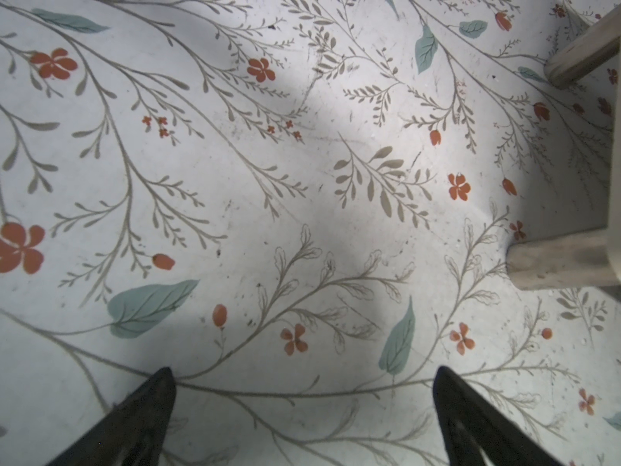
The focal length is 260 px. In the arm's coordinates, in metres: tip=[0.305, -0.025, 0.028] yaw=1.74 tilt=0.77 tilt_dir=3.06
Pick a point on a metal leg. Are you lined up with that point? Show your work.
Metal leg: pixel (565, 261)
Going straight down, the gripper lands at: (291, 374)
Offset right in the image ≈ 0.125 m
Offset up in the image ≈ 0.045 m
Image right, in the arm's axes = (cos(yaw), sin(yaw)) = (cos(1.74), sin(1.74)) = (-0.168, 0.986)
Image up, in the arm's axes = (-sin(yaw), cos(yaw)) = (-0.986, -0.168)
Move = offset right × image right + offset up × image up = 0.125 × (-0.168, 0.986) + 0.045 × (-0.986, -0.168) = (-0.065, 0.116) m
Goal = tip + move = (0.305, -0.025) + (-0.065, 0.116) = (0.240, 0.091) m
Length of the move = √((-0.065)² + 0.116²) = 0.133 m
Lined up (within 0.02 m)? 0.133 ≥ 0.02, so no
